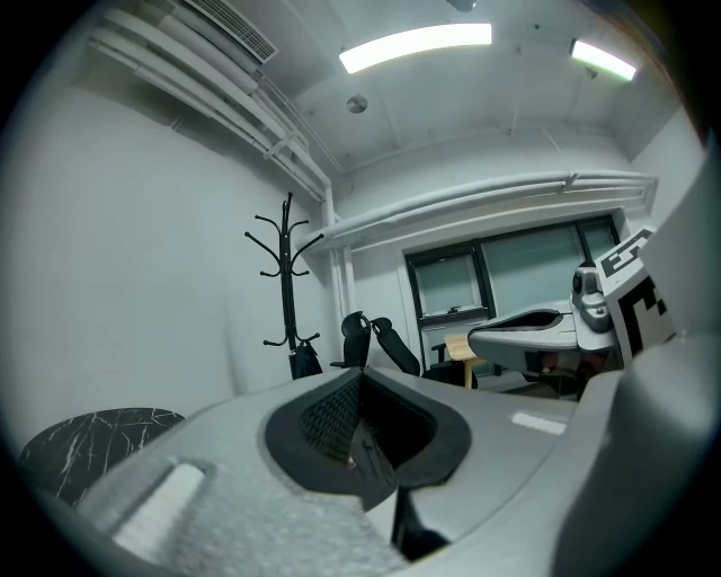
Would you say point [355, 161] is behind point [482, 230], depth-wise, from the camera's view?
Yes.
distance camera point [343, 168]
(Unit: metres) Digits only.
2.23
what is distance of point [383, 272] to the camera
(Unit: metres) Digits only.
2.16
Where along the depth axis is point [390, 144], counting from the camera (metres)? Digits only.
2.06
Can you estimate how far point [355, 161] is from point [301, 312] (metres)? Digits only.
2.34
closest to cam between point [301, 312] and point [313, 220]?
point [301, 312]
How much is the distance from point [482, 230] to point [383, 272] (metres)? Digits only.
1.33
